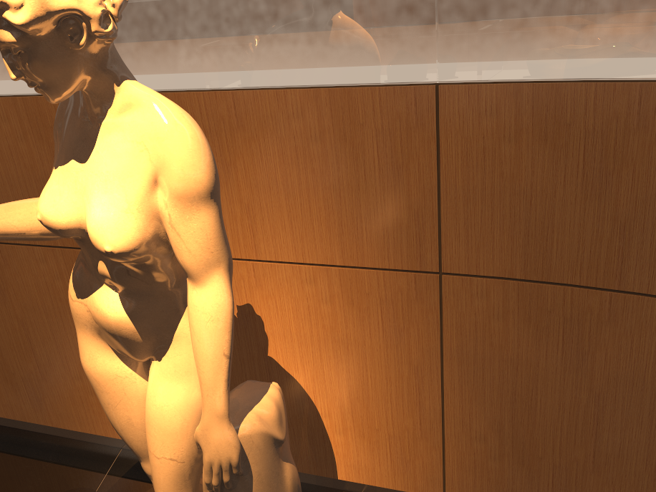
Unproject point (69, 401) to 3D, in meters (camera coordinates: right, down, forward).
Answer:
(-1.02, 0.61, 2.50)

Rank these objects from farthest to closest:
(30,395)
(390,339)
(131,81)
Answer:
(30,395), (390,339), (131,81)

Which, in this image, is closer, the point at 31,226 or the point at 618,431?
the point at 31,226

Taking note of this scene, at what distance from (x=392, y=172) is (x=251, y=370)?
0.87m

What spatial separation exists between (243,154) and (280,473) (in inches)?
34.0

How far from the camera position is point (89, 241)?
1.23 metres

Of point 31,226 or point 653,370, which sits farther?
point 653,370

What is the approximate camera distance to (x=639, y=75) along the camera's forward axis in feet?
4.48

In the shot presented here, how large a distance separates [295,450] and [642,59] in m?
1.61

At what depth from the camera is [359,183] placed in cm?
171

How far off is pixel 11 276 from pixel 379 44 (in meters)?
1.60

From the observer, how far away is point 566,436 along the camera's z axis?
5.95 feet

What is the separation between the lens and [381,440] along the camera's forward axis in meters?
2.07

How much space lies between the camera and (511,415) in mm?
1857

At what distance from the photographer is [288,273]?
1.91m

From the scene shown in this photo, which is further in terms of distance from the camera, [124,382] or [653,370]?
[653,370]

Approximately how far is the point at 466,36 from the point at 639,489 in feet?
4.34

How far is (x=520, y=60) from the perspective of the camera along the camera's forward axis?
145 centimetres

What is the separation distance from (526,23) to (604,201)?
17.8 inches

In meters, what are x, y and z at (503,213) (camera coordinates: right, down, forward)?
(0.45, -0.08, 1.61)

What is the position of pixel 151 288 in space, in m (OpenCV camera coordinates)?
(-0.36, 0.09, 1.30)

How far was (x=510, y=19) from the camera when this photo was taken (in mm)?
1424

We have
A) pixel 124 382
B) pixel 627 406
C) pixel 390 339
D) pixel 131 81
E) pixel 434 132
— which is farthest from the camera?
pixel 390 339
